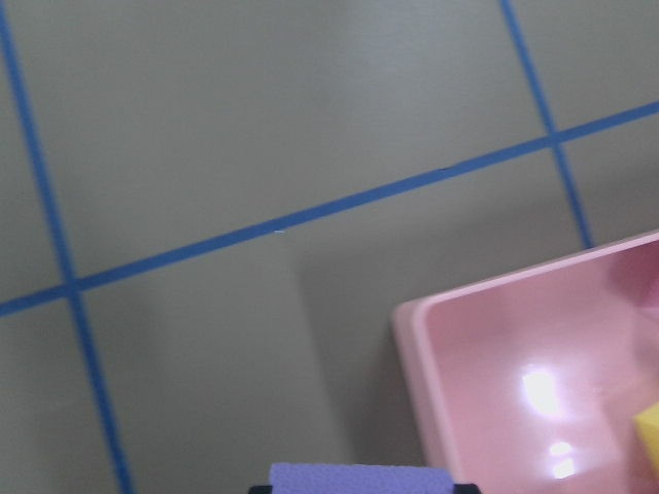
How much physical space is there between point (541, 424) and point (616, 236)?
0.172 meters

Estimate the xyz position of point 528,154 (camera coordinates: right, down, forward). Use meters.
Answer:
(0.169, -0.080, 0.406)

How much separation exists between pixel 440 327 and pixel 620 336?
0.156m

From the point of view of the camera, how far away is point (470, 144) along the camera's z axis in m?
0.401

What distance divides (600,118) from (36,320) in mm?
488

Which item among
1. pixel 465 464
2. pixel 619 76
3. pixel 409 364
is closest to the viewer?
pixel 409 364

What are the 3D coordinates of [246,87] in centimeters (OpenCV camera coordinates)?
(-6.7, -13.0, 38.5)

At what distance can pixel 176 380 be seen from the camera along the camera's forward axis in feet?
1.192

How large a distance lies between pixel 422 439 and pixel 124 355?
9.42 inches

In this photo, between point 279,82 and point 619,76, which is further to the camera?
point 619,76

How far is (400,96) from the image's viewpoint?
398 millimetres

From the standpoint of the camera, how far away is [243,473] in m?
0.363

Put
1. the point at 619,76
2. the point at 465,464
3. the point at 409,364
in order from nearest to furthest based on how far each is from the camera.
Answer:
the point at 409,364
the point at 465,464
the point at 619,76

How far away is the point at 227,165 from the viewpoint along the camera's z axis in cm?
37.9

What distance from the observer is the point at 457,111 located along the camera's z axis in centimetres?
40.2

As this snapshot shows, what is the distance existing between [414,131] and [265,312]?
0.630ft

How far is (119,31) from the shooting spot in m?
0.378

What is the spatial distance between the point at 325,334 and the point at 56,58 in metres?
0.302

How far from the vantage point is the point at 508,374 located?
0.386 meters

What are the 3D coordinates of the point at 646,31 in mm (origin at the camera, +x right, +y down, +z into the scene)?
(284, -195, 425)

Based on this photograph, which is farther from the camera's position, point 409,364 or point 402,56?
point 402,56

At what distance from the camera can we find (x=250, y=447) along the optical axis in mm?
365

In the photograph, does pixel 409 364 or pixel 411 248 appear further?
pixel 411 248
